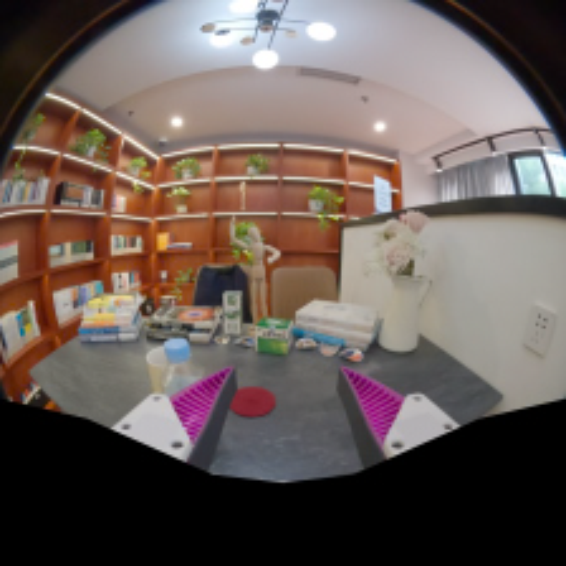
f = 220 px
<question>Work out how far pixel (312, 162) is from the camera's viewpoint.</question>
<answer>255.2 centimeters.</answer>
